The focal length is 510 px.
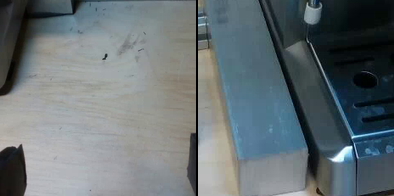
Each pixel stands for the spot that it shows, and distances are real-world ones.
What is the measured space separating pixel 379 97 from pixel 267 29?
12.7 centimetres

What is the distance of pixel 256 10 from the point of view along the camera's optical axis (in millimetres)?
469

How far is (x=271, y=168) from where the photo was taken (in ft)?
1.192

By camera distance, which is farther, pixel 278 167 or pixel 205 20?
pixel 205 20

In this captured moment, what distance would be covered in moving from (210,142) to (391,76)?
15.6 cm

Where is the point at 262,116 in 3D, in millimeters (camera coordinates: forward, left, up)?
(379, 25, -14)

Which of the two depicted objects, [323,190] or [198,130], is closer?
[323,190]

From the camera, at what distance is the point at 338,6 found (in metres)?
0.421

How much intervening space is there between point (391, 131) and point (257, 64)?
12.2cm

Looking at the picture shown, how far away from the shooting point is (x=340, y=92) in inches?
15.40

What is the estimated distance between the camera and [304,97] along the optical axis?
39.5cm

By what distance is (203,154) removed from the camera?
415mm

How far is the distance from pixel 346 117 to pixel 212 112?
13.3 centimetres

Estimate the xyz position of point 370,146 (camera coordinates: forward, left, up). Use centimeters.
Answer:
(35.8, -5.1, -3.3)

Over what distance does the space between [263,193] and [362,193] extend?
0.238ft

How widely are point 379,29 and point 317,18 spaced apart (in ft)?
0.211

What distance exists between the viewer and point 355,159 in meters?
0.354

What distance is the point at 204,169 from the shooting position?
0.404 metres

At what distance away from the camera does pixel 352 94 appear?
1.280ft

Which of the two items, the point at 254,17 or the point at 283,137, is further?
the point at 254,17

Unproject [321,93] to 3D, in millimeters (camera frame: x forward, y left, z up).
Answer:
(394, -19, 3)
